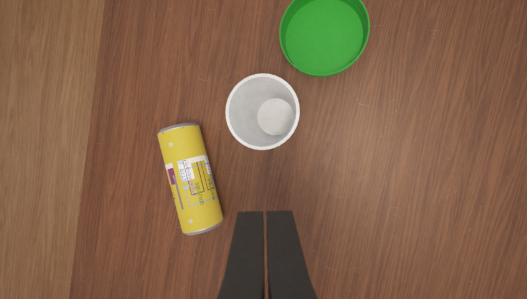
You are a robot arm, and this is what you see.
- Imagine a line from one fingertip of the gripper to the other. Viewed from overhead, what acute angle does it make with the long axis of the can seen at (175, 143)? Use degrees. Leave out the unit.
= 76
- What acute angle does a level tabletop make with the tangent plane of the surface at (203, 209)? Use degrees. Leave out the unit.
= 38
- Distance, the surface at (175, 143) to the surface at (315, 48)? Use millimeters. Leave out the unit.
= 205
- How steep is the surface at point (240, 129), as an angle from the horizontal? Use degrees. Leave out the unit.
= 82
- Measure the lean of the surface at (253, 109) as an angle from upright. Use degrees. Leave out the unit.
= 8
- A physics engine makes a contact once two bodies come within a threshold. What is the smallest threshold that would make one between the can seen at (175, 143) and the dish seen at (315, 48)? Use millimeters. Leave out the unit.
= 137
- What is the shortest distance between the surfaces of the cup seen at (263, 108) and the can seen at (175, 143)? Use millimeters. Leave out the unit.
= 65
